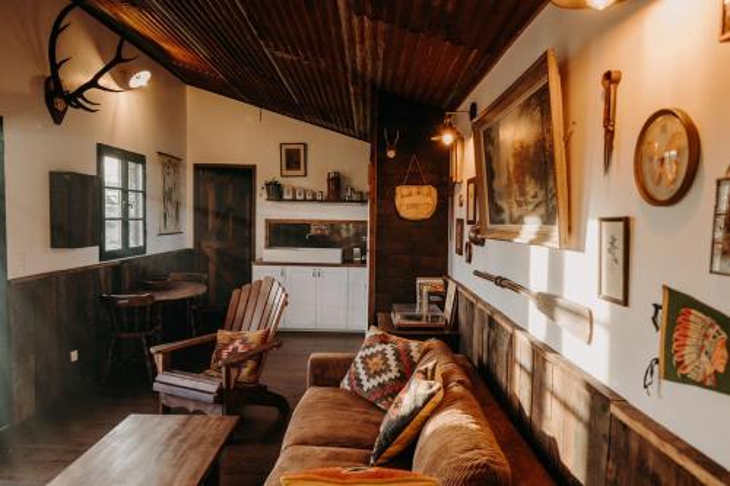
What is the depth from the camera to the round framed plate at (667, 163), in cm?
122.5
